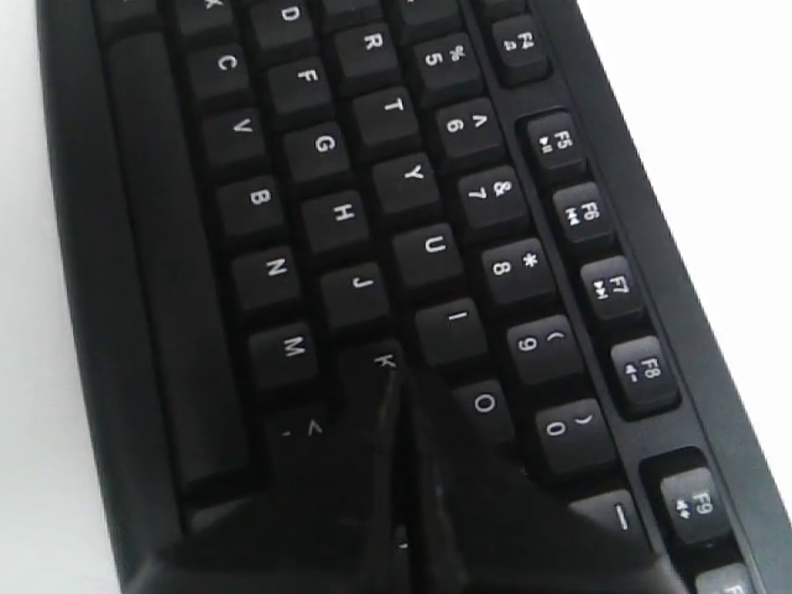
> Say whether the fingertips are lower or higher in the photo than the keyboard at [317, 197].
lower
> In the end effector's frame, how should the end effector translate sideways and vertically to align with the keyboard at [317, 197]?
left by 20 mm, up by 38 mm
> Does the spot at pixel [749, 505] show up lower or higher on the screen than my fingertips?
lower
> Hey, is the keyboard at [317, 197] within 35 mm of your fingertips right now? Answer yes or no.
no
